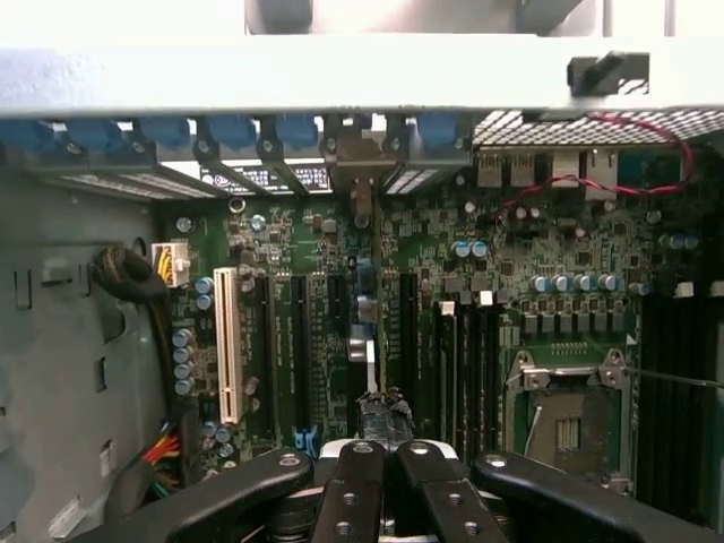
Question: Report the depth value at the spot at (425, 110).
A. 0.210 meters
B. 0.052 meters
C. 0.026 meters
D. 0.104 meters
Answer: D

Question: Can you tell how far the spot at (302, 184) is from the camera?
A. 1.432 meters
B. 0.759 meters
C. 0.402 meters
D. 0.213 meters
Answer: D

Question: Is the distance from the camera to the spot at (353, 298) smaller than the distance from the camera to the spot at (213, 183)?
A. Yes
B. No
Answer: B

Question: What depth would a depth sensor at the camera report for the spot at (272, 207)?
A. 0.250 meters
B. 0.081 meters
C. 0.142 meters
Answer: A

